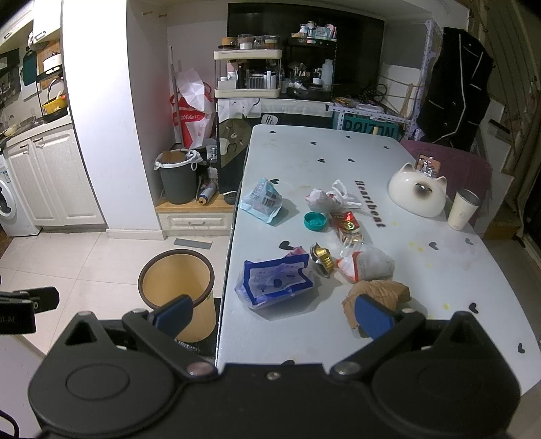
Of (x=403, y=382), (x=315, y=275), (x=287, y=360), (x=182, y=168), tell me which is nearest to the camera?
(x=403, y=382)

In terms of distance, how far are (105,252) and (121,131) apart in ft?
2.73

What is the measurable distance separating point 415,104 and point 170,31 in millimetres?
1499

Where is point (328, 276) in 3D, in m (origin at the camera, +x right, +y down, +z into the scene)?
(0.095, 0.076, 0.456)

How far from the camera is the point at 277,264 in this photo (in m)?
0.39

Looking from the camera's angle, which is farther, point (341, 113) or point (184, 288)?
point (341, 113)

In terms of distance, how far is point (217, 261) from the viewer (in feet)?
4.70

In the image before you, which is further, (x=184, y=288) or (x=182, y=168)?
(x=182, y=168)

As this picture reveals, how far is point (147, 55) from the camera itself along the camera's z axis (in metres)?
0.97

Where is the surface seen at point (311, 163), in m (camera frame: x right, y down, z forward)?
(0.115, -0.233, 0.800)

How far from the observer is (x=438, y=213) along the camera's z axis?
608 mm

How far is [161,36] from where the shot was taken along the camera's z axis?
1.04 metres

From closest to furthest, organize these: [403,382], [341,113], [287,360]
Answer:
[403,382] → [287,360] → [341,113]

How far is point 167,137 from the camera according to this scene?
1469 mm

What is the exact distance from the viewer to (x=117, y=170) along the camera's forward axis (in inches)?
47.28

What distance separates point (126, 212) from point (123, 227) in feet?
0.51

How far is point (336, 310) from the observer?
0.40m

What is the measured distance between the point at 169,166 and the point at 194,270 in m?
0.69

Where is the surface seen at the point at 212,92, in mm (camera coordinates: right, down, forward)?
(-340, -758, 1163)

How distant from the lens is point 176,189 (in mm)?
1358

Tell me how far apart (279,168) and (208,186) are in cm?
81.5

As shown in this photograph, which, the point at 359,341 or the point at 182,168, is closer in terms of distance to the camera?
the point at 359,341

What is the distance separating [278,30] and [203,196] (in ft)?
3.59
